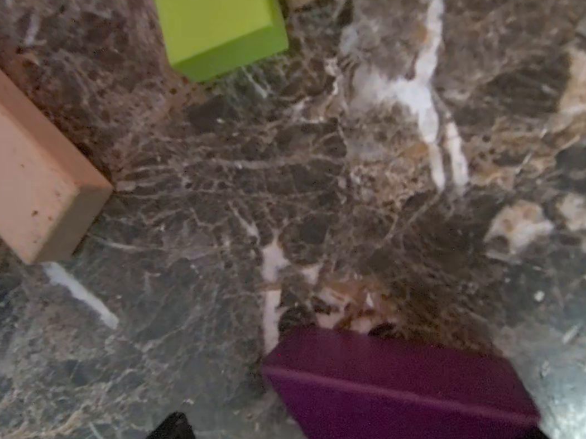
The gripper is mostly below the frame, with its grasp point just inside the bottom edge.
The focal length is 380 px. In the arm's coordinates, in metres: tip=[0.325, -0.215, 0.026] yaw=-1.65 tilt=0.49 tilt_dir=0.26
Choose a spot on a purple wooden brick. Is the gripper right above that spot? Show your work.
Purple wooden brick: pixel (402, 411)
Where the gripper would land: (343, 431)
Offset right in the picture ≈ 0.015 m
Offset up in the picture ≈ 0.014 m
Picture right, in the arm's axes = (cos(yaw), sin(yaw)) = (cos(-1.65), sin(-1.65)) = (-0.079, -0.997)
Picture up, in the arm's axes = (-sin(yaw), cos(yaw)) = (0.997, -0.079)
Move = offset right × picture right + offset up × picture up = 0.015 × (-0.079, -0.997) + 0.014 × (0.997, -0.079) = (0.013, -0.016) m
New position = tip + move = (0.325, -0.215) + (0.013, -0.016) = (0.338, -0.231) m
Distance to move = √(0.013² + (-0.016)²) = 0.021 m
Lined up (within 0.02 m)? 0.021 ≥ 0.02, so no
